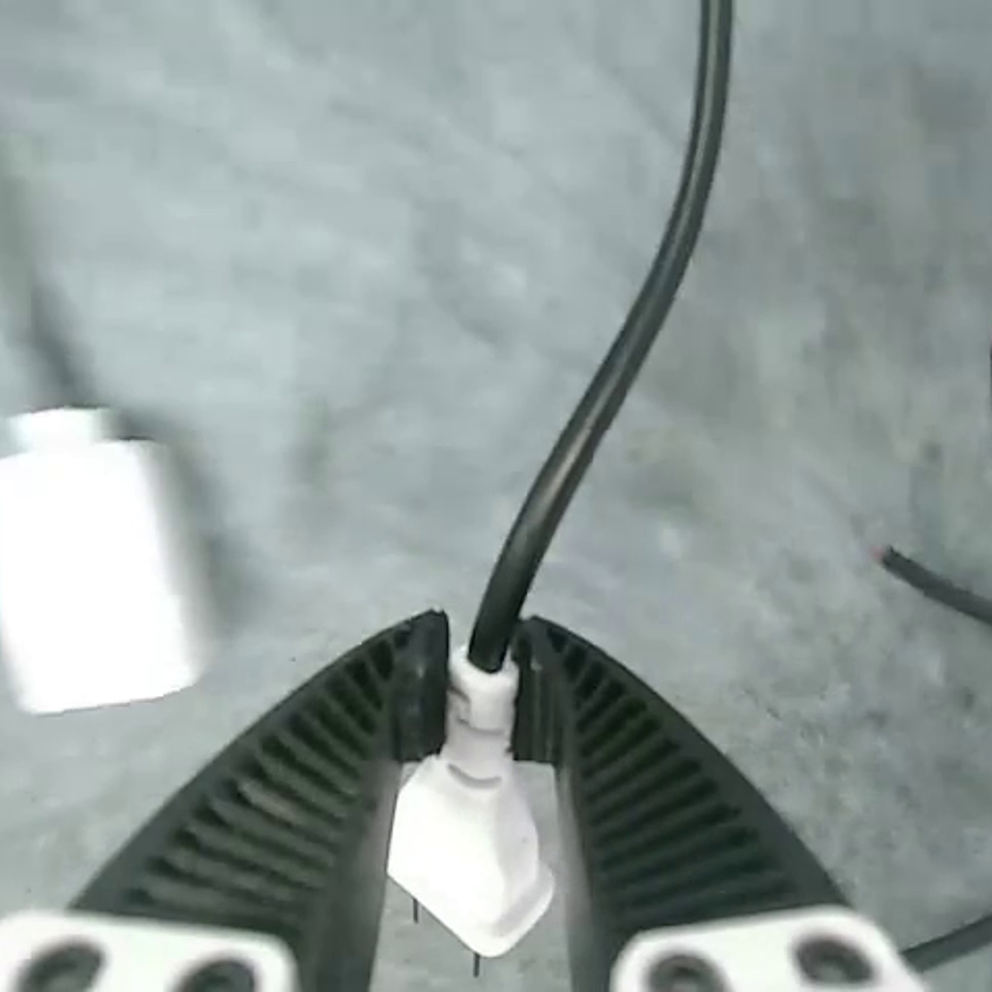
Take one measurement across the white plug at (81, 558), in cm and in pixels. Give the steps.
Real size ≈ 6.1 cm
Edges: (44, 412), (119, 704)
Size in the image = √((119 - 44)² + (704 - 412)²) = 301 px
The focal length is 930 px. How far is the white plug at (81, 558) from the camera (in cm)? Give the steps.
Distance = focal length · real size / size in the image = 930 · 6.1 / 301 = 18.8 cm
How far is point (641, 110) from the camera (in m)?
0.168
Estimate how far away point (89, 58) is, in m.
0.164
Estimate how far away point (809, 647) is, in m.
0.199
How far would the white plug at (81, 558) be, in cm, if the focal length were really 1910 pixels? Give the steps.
Distance = focal length · real size / size in the image = 1910 · 6.1 / 301 = 38.7 cm
